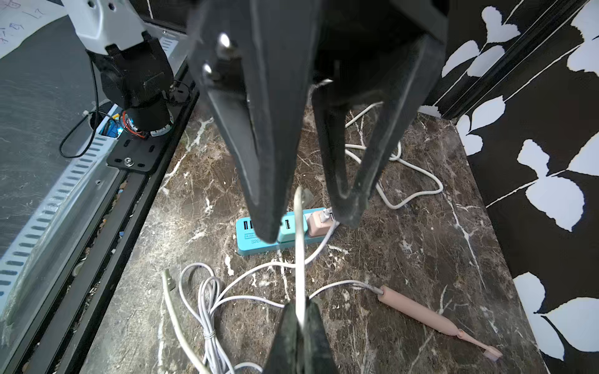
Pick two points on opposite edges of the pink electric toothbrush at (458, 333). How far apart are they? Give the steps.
Physical size ≈ 21.8 cm
Edge pixels: (383, 293), (501, 356)
Size in pixels = sqrt((501 - 383)^2 + (356 - 293)^2) = 134 px
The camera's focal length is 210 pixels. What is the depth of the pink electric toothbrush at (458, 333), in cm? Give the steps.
Depth = focal length * physical size / size in pixels = 210 * 21.8 / 134 = 34.2 cm
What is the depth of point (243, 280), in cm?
31.7
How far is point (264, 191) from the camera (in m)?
0.074
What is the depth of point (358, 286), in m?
0.354
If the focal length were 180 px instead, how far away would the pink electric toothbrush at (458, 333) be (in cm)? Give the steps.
Depth = focal length * physical size / size in pixels = 180 * 21.8 / 134 = 29.3 cm
